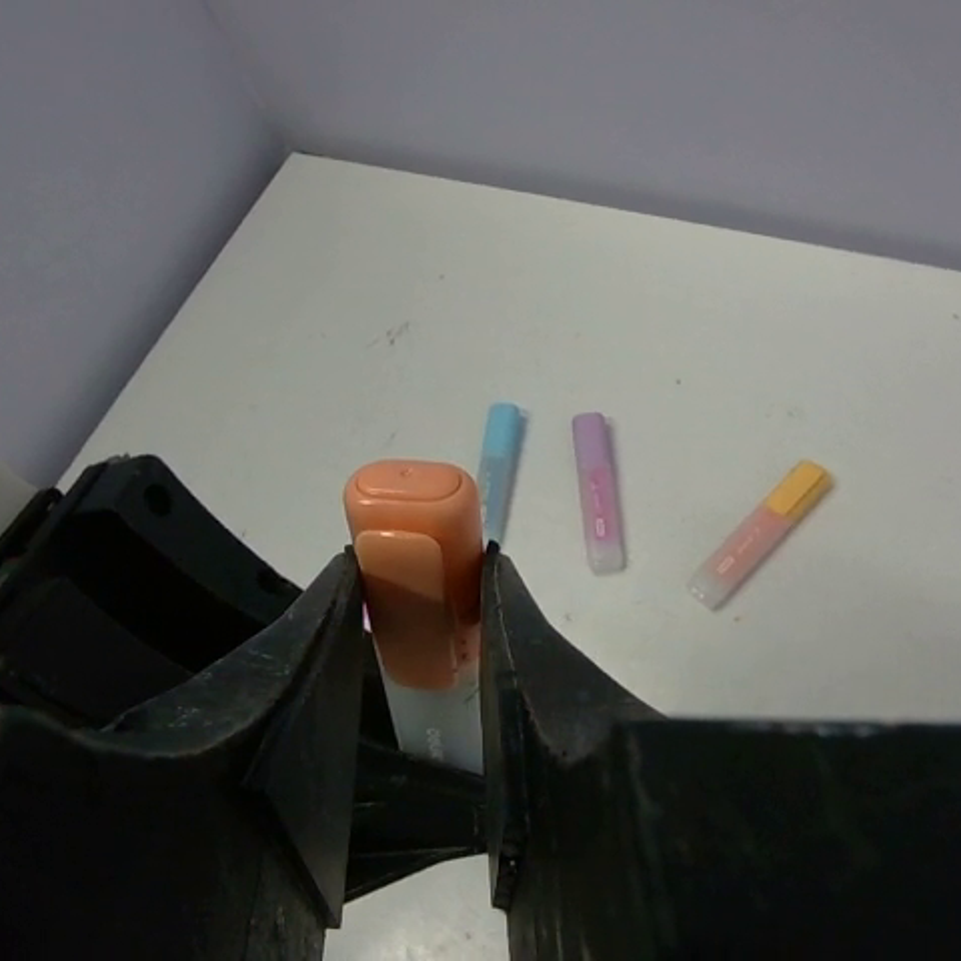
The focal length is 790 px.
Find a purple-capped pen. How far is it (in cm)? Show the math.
Position in the image: (597, 479)
Opposite edges: (589, 412), (608, 572)
Span in the image = √((608 − 589)² + (572 − 412)²) = 161 px
Physical span ≈ 11.7 cm
Distance = focal length × physical span ÷ span in the image = 790 × 11.7 ÷ 161 = 57.4 cm
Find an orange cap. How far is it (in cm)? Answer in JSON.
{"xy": [409, 509], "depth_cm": 13.1}
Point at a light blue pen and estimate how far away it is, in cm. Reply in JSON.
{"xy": [503, 435], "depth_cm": 58.9}
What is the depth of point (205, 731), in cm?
6.9
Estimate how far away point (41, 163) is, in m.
0.658
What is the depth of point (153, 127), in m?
0.733
